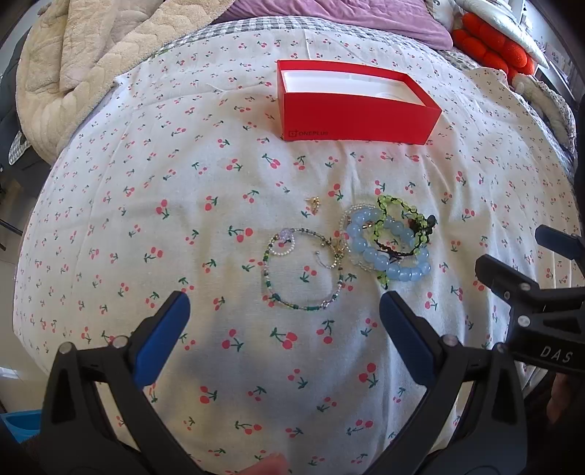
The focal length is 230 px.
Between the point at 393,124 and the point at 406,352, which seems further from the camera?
the point at 393,124

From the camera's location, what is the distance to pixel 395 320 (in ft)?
0.279

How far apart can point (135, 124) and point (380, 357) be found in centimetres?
38.9

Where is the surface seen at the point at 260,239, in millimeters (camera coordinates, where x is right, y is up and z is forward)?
(-17, -7, 168)

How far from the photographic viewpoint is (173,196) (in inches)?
7.14

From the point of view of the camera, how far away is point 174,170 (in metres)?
0.192

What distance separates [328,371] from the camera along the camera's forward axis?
0.125m

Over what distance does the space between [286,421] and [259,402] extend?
0.023 metres

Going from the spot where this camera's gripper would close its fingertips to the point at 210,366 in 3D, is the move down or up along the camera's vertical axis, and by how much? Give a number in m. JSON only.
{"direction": "down", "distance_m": 0.057}

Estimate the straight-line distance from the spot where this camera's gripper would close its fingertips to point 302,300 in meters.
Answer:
0.027

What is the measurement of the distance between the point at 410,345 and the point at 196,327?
13.1cm

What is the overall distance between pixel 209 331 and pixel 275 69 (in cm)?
35.0

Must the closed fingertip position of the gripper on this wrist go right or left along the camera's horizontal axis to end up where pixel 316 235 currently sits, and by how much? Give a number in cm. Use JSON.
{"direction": "right", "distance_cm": 2.6}

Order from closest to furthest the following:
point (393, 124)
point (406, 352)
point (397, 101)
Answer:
point (406, 352) → point (397, 101) → point (393, 124)

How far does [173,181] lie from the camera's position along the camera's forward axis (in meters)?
0.187

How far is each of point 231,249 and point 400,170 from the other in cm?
17.5

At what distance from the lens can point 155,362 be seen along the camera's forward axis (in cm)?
6.4

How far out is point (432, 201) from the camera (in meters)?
0.185

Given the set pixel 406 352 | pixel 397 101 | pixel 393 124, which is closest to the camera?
pixel 406 352

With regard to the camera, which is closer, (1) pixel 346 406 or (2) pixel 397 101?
(1) pixel 346 406

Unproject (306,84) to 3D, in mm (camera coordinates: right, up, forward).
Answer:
(26, 163, 213)

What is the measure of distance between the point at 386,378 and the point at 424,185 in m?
0.180

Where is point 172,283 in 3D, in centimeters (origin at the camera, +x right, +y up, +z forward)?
(-8.3, -4.0, 15.2)

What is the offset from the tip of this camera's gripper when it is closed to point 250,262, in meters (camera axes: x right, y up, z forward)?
(-0.024, 0.011, 0.030)

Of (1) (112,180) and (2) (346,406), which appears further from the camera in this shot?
(1) (112,180)

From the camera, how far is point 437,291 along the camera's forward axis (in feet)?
0.483

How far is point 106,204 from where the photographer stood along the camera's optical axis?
0.190 meters
